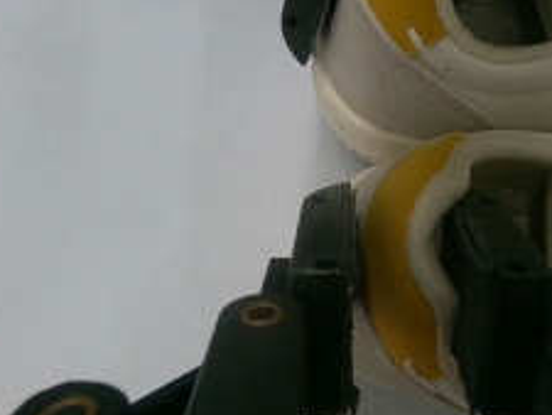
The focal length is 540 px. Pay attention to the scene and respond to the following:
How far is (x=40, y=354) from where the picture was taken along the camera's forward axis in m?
0.149

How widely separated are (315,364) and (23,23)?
136 mm

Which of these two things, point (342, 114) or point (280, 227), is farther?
point (280, 227)

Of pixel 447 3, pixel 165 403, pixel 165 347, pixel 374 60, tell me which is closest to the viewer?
pixel 165 403

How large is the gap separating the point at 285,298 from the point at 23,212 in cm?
10.5

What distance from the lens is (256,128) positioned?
163mm

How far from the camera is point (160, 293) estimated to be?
0.154 metres

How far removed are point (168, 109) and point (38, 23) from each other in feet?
0.143

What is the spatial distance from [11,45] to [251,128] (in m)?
0.071

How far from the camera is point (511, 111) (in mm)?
83

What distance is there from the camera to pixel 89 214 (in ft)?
0.510

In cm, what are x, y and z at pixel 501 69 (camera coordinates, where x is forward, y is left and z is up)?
(7.9, -3.5, 2.1)

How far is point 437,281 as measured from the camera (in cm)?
8.3

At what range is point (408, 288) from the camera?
0.278ft

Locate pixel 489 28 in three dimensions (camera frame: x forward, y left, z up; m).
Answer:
(0.120, -0.050, 0.042)

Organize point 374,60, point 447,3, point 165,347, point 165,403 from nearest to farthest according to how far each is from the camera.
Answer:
point 165,403 < point 447,3 < point 374,60 < point 165,347

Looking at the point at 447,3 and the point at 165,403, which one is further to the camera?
the point at 447,3

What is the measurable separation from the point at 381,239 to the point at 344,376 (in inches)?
0.92

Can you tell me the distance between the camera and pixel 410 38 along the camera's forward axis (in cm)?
9.8

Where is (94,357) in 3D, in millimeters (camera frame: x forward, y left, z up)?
(150, 48, -40)

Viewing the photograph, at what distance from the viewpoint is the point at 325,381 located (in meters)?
0.078

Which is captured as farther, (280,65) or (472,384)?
(280,65)

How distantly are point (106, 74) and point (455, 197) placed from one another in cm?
11.5
